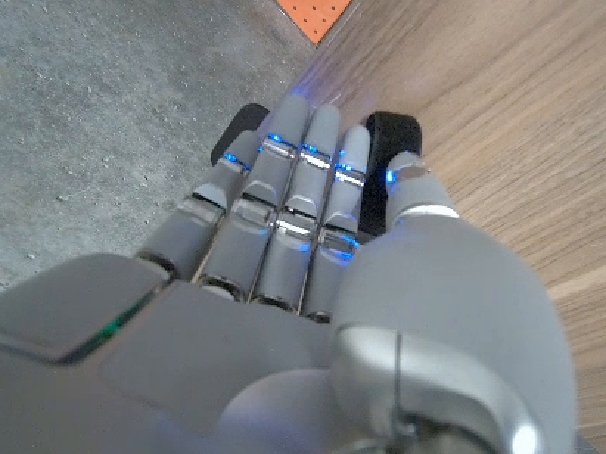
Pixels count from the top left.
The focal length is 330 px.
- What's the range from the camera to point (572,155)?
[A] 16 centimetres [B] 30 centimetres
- A
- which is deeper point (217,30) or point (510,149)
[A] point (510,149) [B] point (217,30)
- B
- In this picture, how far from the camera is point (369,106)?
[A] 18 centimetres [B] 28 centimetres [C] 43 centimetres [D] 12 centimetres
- A
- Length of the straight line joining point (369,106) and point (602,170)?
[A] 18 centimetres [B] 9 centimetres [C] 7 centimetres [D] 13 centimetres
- D
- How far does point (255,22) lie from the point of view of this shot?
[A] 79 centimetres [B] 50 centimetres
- A
